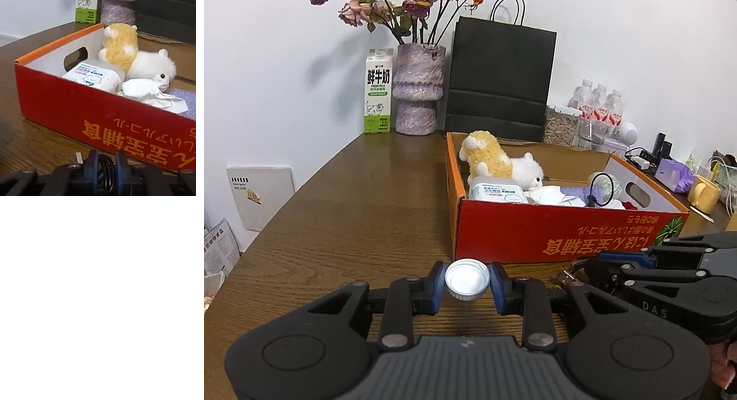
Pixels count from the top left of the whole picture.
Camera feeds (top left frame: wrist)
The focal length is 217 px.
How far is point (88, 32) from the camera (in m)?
0.337
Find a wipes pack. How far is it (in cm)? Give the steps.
Position in the image: (94, 76)
Endpoints: (73, 67), (122, 82)
Size in the image = √((122 − 73)² + (82 − 67)²) = 51 px
Real size ≈ 6.4 cm
Distance = focal length × real size ÷ size in the image = 217 × 6.4 ÷ 51 = 27.2 cm
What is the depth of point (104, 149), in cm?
21.2
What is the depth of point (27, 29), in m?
0.945
